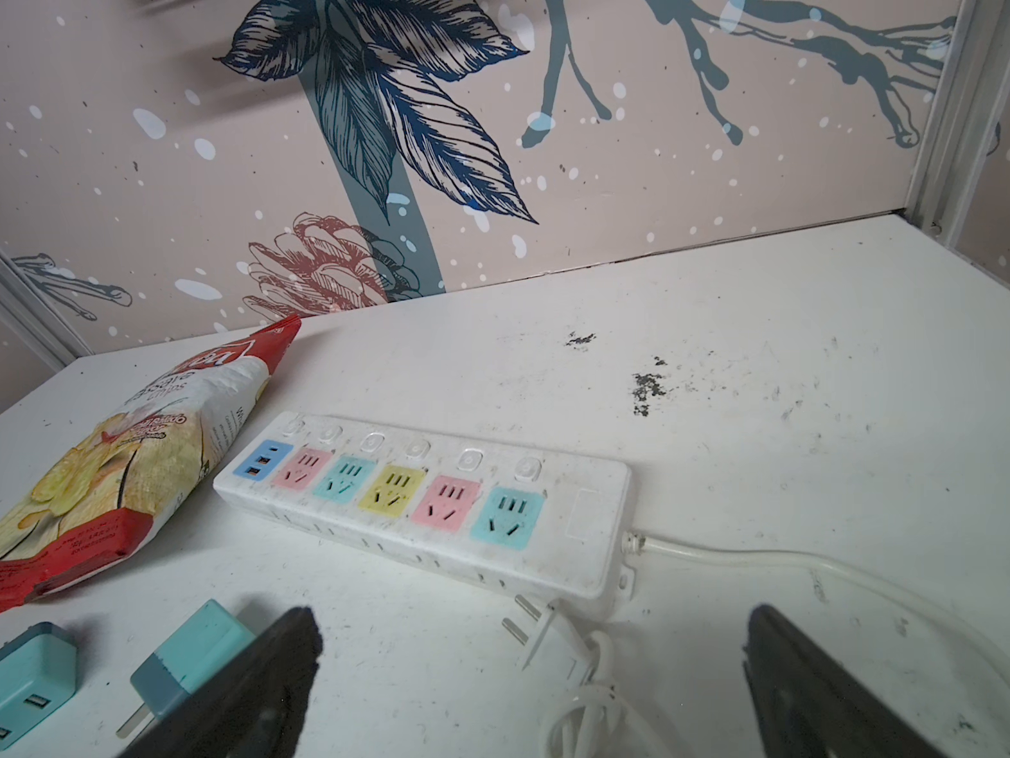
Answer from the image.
Prompt: For grasp planning: is the width of the white power strip seen at 496,515 more than 17 cm?
Response: no

Prompt: Which way across the photo must the chips bag seen at 106,496 be dragged so that it reaches the white power strip seen at 496,515? Answer right or left.
Response: right

